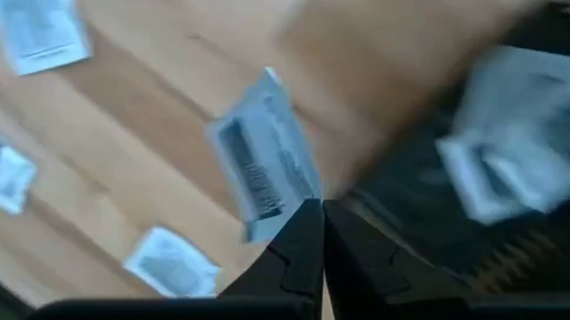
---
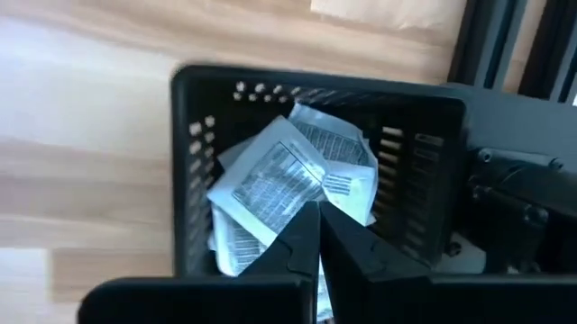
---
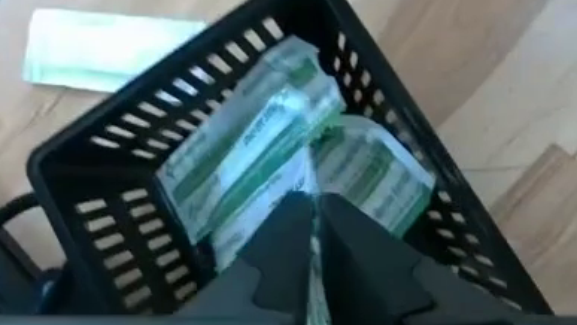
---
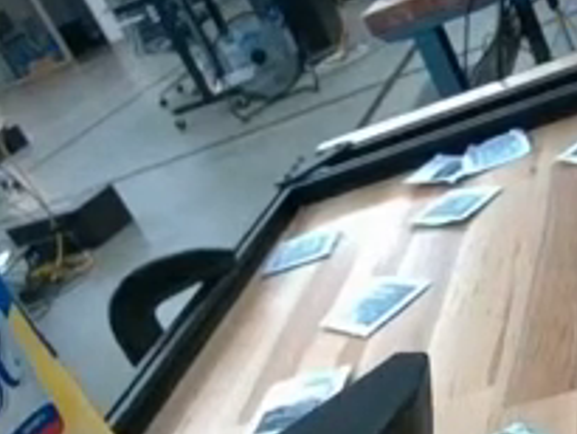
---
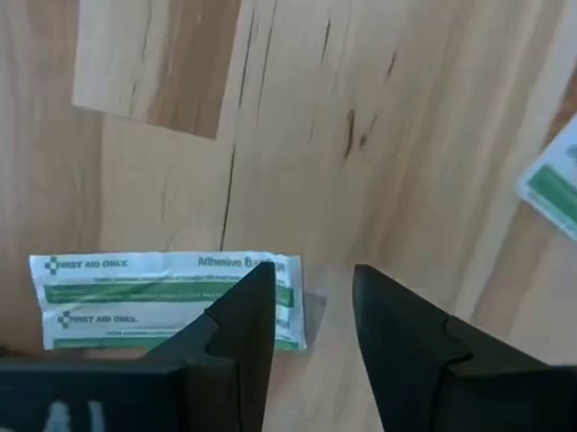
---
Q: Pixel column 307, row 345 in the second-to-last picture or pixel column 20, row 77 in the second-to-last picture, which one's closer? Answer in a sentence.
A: For pixel column 20, row 77 in the second-to-last picture versus pixel column 307, row 345 in the second-to-last picture, closer to the camera is pixel column 307, row 345 in the second-to-last picture.
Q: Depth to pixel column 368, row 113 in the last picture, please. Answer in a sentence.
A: The distance from the camera to pixel column 368, row 113 in the last picture comes out to 4.5 inches.
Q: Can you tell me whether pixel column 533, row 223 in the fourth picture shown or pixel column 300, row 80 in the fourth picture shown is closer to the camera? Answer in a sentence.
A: Between pixel column 533, row 223 in the fourth picture shown and pixel column 300, row 80 in the fourth picture shown, the one that comes first in depth is pixel column 533, row 223 in the fourth picture shown.
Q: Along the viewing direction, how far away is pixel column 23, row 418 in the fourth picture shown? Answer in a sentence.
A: In camera coordinates, pixel column 23, row 418 in the fourth picture shown has a depth of 15.7 inches.
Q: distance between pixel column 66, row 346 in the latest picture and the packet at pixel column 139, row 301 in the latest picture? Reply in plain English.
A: Straight-line distance, pixel column 66, row 346 in the latest picture to the packet at pixel column 139, row 301 in the latest picture: 1.4 inches.
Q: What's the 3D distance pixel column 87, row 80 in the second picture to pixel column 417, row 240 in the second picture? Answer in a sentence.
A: The segment joining pixel column 87, row 80 in the second picture and pixel column 417, row 240 in the second picture has a length of 6.5 inches.
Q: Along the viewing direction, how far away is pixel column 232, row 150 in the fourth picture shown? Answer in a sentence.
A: The distance from the camera to pixel column 232, row 150 in the fourth picture shown comes out to 168.2 inches.
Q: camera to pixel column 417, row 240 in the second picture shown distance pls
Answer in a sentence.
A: Pixel column 417, row 240 in the second picture shown has a depth from the camera of 5.6 inches.
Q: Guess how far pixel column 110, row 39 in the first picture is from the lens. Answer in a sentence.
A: Pixel column 110, row 39 in the first picture lies at roughly 8.3 inches from the camera.
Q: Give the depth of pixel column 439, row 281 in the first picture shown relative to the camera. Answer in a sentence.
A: Along the camera's viewing axis, pixel column 439, row 281 in the first picture shown is 2.4 inches out.
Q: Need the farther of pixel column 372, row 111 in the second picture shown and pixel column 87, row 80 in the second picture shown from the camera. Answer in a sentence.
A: Of pixel column 372, row 111 in the second picture shown and pixel column 87, row 80 in the second picture shown, the one with the larger depth is pixel column 372, row 111 in the second picture shown.
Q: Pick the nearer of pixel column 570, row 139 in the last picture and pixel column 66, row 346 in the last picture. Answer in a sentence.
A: Measured from the camera, the closer of pixel column 570, row 139 in the last picture and pixel column 66, row 346 in the last picture is pixel column 570, row 139 in the last picture.
